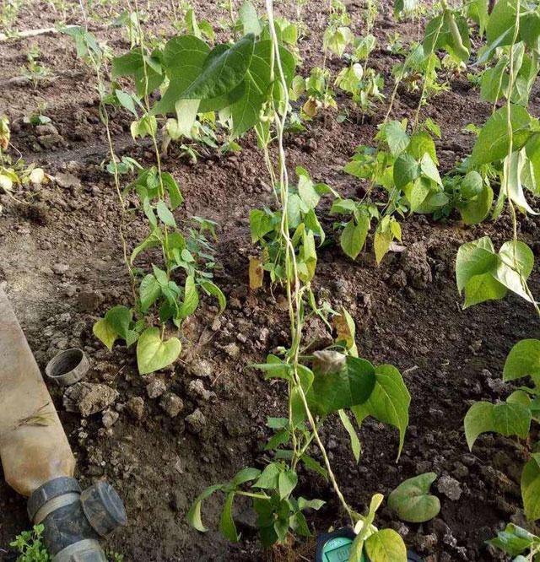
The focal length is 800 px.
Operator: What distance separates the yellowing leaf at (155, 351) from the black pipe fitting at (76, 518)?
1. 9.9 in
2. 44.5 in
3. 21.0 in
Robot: 1
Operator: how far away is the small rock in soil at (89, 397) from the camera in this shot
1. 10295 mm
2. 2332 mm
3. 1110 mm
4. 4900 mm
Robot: 3
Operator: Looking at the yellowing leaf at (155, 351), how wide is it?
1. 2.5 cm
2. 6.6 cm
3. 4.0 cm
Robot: 2
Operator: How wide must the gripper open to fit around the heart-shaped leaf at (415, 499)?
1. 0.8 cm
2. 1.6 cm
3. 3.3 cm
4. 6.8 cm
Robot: 4
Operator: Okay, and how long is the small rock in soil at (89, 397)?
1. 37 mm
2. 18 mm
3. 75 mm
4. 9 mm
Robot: 3
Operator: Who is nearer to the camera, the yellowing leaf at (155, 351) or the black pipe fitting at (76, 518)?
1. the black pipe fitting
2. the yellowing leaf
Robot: 1
